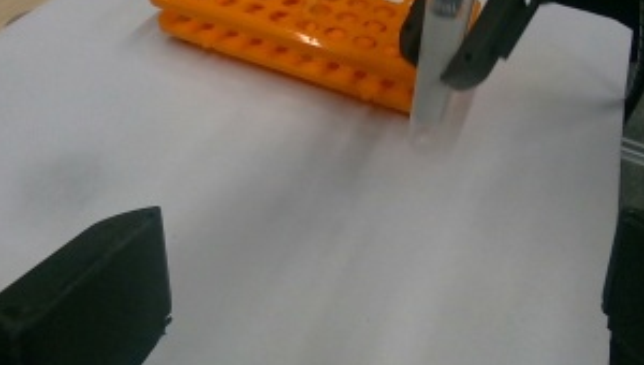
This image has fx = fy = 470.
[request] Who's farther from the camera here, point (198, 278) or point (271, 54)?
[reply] point (271, 54)
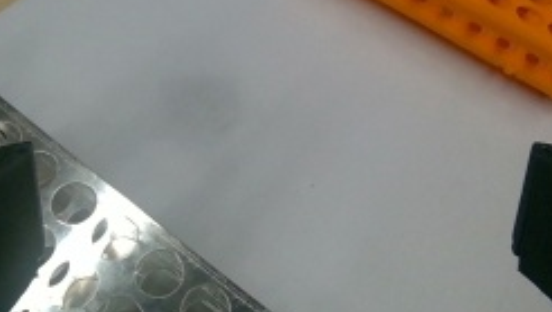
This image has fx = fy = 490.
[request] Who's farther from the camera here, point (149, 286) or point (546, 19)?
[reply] point (546, 19)
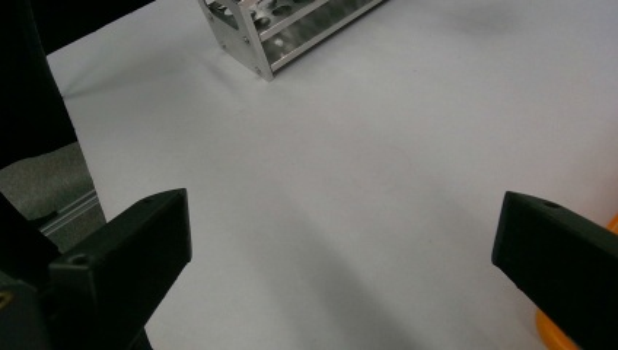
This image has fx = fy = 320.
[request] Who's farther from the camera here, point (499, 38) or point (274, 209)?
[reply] point (499, 38)
